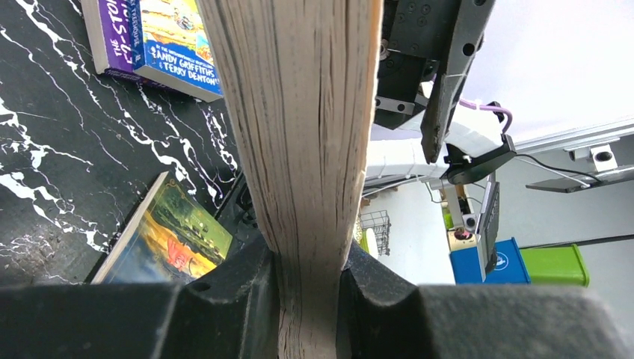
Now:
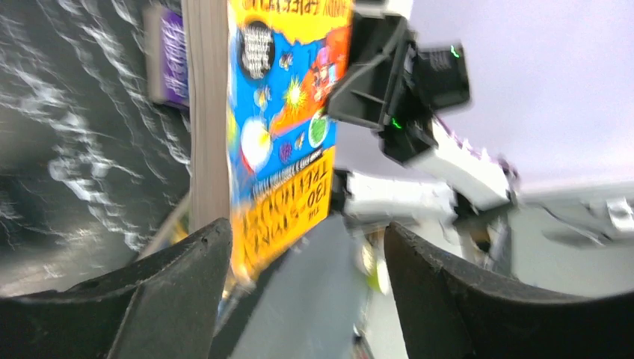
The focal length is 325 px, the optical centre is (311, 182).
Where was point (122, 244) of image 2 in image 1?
[84, 246]
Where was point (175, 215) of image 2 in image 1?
[144, 203]
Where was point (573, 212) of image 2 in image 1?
[558, 160]
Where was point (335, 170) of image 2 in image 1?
hidden
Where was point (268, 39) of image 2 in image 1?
out of view
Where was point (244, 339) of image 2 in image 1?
hidden
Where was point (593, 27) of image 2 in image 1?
out of view
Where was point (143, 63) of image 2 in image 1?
[82, 27]
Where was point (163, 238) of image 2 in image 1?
[134, 233]
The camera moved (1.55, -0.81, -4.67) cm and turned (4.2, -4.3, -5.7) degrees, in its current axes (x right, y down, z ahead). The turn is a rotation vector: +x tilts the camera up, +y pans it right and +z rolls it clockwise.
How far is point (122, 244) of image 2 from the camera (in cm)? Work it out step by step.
In image 1: (84, 246)
Lens distortion: small
Without the rotation = (84, 246) rotated by (-4.2, 4.3, 5.7) degrees = (110, 246)
Parallax in x = 110 - 122 = -12 px
Pixels from centre = 110 - 311 = -201 px
Depth = (focal length * move right - pixels from centre * move ahead) / parallax = (325 * 1.55 - (-201) * (-4.67)) / (-12) = (503.75 - 938.67) / (-12) = -434.92 / (-12) = 36.2 cm
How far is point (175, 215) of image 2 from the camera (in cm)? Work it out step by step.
In image 1: (144, 203)
Lens distortion: small
Without the rotation = (144, 203) rotated by (-4.2, 4.3, 5.7) degrees = (171, 211)
Parallax in x = 171 - 175 = -4 px, too small to triangulate
Estimated depth ≈ 41.7 cm
